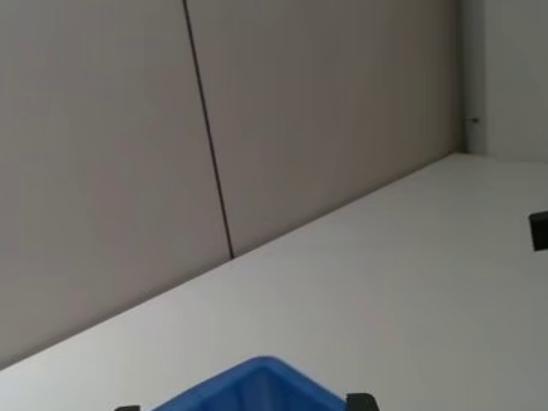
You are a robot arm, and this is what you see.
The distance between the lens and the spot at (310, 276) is 0.591 m.
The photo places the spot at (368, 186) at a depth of 0.795 m.
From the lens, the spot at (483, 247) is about 0.600 m away.
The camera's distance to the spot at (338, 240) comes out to 0.661 m.
